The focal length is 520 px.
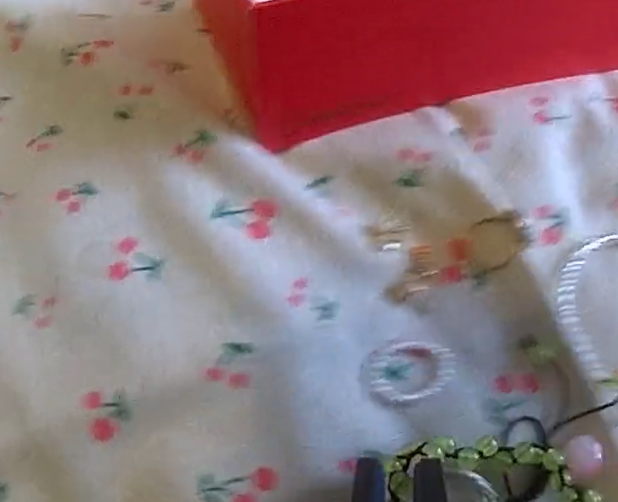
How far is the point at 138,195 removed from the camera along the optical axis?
15.1 cm

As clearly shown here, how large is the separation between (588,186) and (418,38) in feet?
0.254

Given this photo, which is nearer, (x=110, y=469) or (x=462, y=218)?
(x=110, y=469)

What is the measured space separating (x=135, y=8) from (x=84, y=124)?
0.068 metres

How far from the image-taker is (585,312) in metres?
0.143

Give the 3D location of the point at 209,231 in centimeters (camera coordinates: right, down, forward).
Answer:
(-2.8, -0.6, 14.7)

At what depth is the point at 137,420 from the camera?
0.125 m

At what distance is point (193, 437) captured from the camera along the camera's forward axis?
124 millimetres

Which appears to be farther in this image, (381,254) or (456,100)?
(456,100)

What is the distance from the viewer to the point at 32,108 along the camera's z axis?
16.6cm

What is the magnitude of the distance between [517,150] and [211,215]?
3.96 inches

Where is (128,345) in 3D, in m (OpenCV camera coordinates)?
(-0.049, 0.023, 0.133)

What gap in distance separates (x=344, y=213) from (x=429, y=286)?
0.108ft

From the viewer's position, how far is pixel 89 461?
0.121 m

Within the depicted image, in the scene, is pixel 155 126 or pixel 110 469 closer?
pixel 110 469

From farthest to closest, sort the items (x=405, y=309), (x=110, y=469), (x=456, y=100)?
(x=456, y=100), (x=405, y=309), (x=110, y=469)

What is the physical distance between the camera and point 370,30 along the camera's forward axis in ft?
0.435

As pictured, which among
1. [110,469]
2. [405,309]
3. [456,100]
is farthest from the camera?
[456,100]

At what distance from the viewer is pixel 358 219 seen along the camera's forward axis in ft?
0.507

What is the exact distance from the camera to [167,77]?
0.548 ft

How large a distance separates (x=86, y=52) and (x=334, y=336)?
0.421 ft

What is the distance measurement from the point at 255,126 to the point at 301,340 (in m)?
0.065

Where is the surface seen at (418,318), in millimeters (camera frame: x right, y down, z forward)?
(30, 19, 143)
